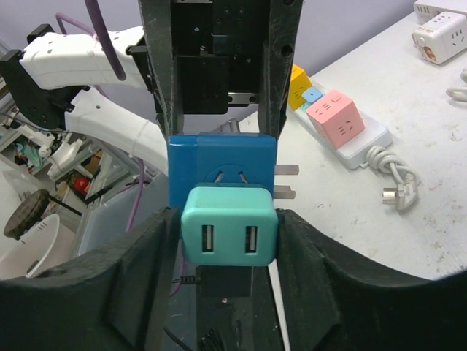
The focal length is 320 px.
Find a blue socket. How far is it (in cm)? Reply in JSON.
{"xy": [220, 161], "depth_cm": 17.8}
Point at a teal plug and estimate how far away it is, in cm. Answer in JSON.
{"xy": [229, 225], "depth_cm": 12.8}
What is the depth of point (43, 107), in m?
0.459
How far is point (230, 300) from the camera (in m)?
0.479
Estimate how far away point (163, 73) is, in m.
0.212
